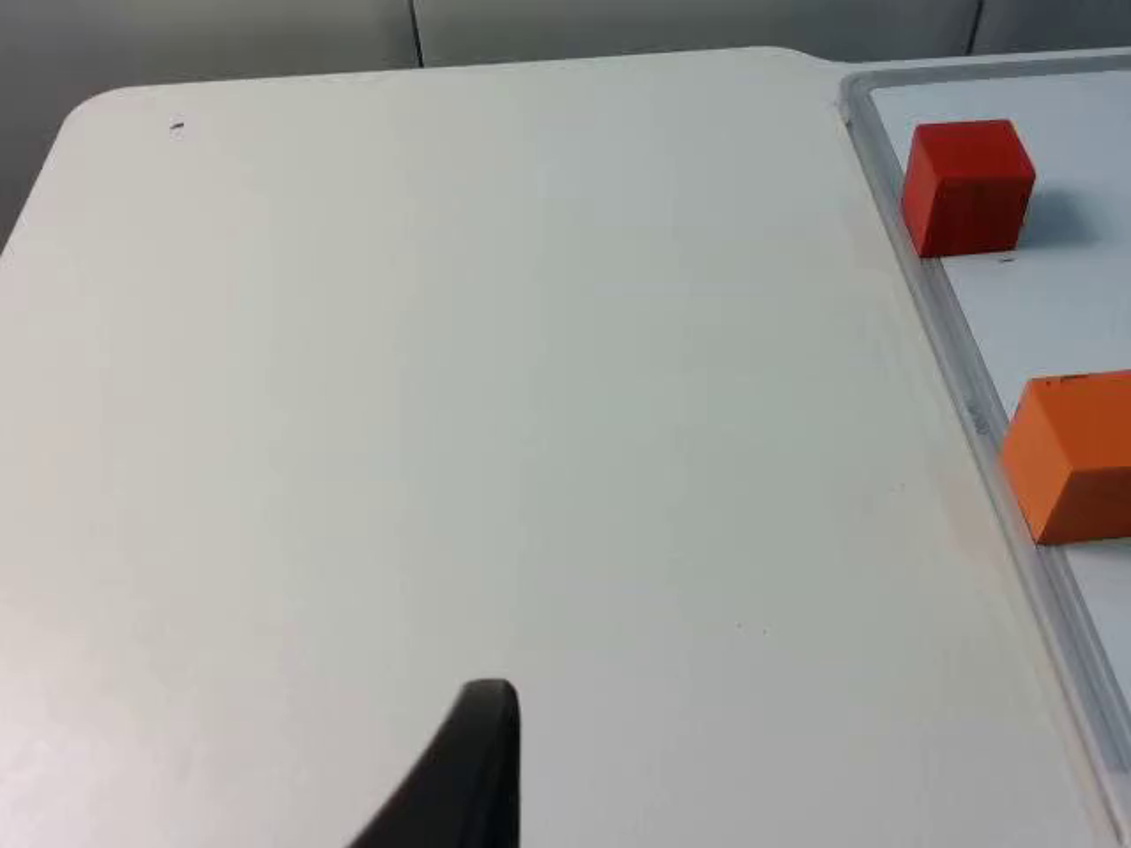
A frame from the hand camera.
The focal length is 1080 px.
The span of the red cube near (972, 175) from edge to edge is seven centimetres.
Of the orange cube near (1066, 454) and the red cube near (972, 175), the lower depth value goes to the orange cube.
The real-world distance between the red cube near (972, 175) and the orange cube near (1066, 454) is approximately eighteen centimetres.
